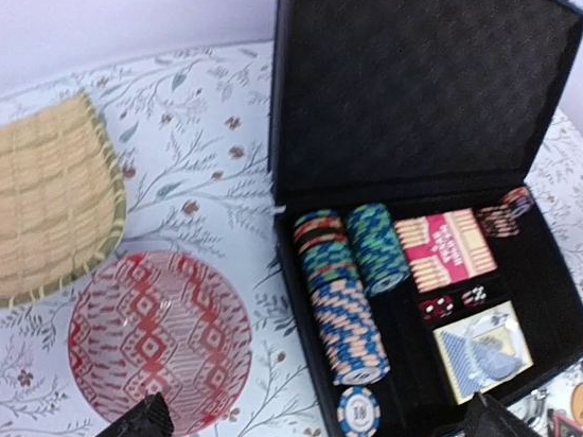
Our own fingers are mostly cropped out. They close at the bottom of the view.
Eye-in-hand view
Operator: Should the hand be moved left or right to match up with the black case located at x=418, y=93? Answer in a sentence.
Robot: The side of the gripper that the black case located at x=418, y=93 is on is the right.
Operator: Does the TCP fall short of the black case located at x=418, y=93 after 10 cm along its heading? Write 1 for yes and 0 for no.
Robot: 1
